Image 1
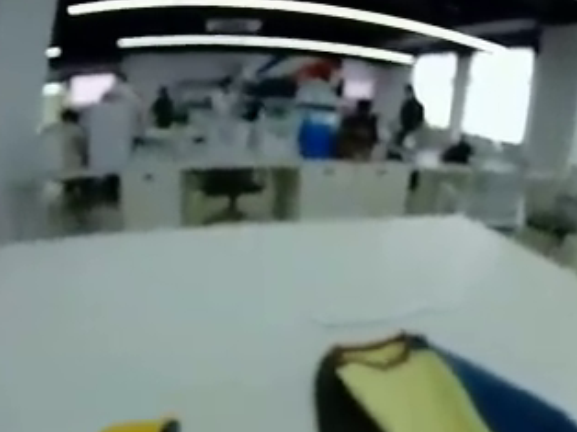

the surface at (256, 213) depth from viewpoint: 3.76 m.
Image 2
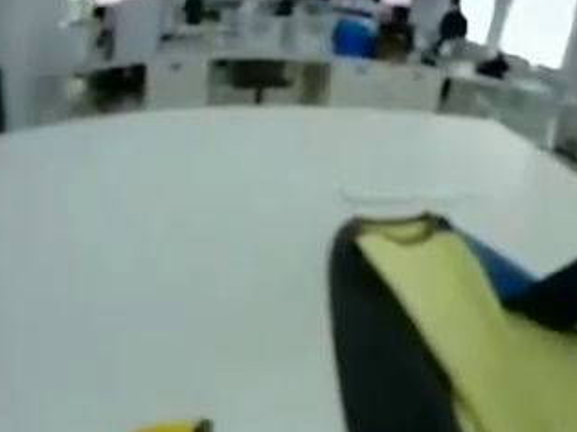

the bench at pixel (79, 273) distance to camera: 0.47 m.
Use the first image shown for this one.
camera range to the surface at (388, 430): 0.38 m.
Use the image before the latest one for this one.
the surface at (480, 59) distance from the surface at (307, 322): 6.82 m.
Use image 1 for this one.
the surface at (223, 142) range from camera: 2.48 m.
